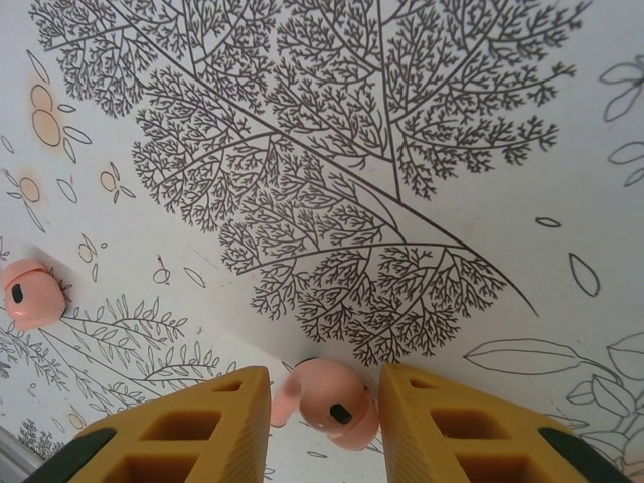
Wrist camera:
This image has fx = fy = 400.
camera to the spot at 97,379 distance pls
Use centimetres. Round it.
Answer:
14 centimeters.
i need the depth for the spot at 68,268
Use centimetres. Round it.
Answer:
13 centimeters.
Give me the range from the camera to the spot at 129,115. Use centimetres. Round it.
Answer:
10 centimeters.
Work out whether the spot at 21,460 or the spot at 545,63 is the more distant one.
Answer:
The spot at 21,460.
